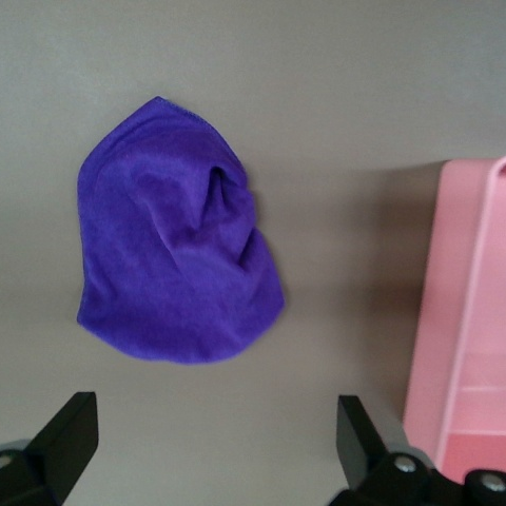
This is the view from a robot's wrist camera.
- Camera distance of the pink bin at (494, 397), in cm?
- Approx. 44 centimeters
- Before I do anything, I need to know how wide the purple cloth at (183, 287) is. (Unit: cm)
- Approx. 17 centimeters
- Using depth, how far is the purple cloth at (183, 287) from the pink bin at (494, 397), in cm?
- Approx. 36 centimeters
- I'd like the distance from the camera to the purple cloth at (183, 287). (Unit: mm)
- Approx. 416 millimeters
